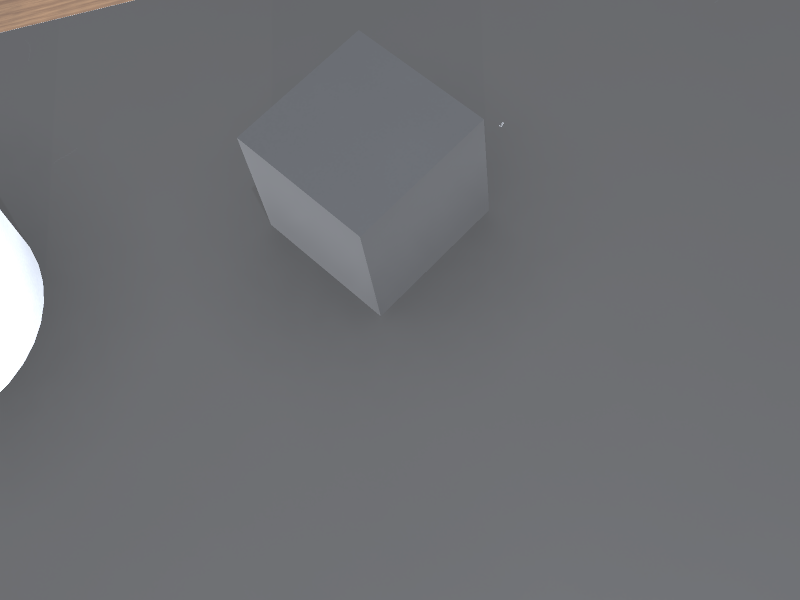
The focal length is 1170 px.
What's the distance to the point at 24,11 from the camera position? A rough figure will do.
Maybe 151 cm.
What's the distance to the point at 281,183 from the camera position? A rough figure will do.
Maybe 31 cm.
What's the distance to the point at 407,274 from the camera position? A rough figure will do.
Maybe 33 cm.
